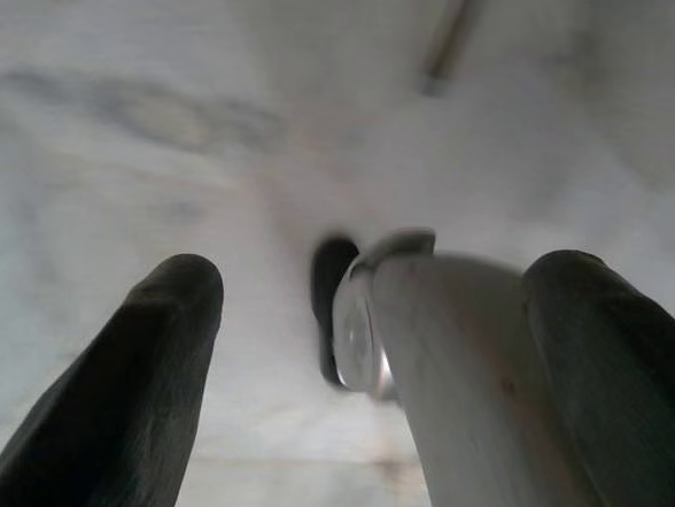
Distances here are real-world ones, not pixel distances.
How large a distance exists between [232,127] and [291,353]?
303 mm

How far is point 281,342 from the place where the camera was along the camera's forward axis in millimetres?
612

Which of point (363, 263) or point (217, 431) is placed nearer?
point (363, 263)

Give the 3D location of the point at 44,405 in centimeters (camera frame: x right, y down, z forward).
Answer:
(-4.2, 2.2, 6.6)

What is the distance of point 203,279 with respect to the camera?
9.3 centimetres

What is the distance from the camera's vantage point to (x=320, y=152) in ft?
1.942

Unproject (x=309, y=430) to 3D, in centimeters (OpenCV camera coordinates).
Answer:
(-3.8, 23.7, 62.1)

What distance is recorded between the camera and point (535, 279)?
0.097 metres

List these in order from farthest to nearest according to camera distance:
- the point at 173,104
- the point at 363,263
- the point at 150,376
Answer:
the point at 173,104, the point at 363,263, the point at 150,376

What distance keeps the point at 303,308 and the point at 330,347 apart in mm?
62

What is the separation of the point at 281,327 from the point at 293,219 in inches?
5.60

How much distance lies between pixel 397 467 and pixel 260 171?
43.3 centimetres

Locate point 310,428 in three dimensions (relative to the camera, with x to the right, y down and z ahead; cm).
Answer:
(-3.6, 23.4, 62.0)

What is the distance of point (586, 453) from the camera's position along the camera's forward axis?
3.10 inches

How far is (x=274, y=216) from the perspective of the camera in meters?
0.599

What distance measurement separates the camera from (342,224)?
0.598 metres

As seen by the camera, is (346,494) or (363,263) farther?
(346,494)

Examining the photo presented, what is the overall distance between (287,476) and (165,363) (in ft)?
2.062

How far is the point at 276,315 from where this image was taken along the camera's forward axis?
0.609m

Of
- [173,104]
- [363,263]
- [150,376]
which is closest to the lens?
[150,376]

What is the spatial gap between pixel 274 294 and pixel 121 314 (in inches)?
21.15

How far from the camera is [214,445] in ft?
2.050

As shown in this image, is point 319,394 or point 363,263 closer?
point 363,263
